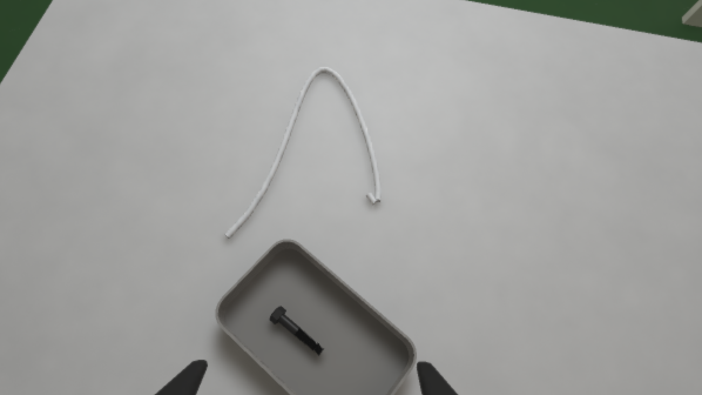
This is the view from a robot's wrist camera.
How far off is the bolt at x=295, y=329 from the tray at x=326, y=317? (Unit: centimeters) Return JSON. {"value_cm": 2.9}
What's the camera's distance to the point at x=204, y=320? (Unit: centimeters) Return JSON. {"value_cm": 35.4}
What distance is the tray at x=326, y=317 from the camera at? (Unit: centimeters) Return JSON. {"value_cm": 35.7}
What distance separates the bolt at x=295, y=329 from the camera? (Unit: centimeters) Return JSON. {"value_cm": 34.3}
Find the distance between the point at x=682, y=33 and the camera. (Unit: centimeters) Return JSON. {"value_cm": 164.8}
